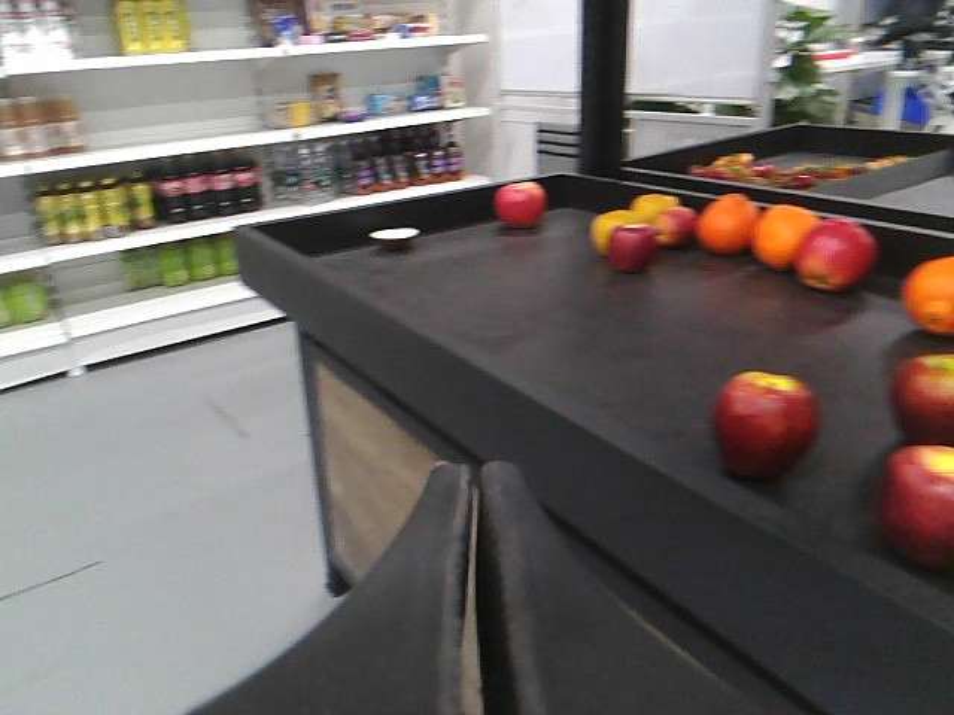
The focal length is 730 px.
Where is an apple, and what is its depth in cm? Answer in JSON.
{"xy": [766, 413], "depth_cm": 54.4}
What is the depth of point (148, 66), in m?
2.802
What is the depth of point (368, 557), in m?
1.226
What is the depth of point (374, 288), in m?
1.096
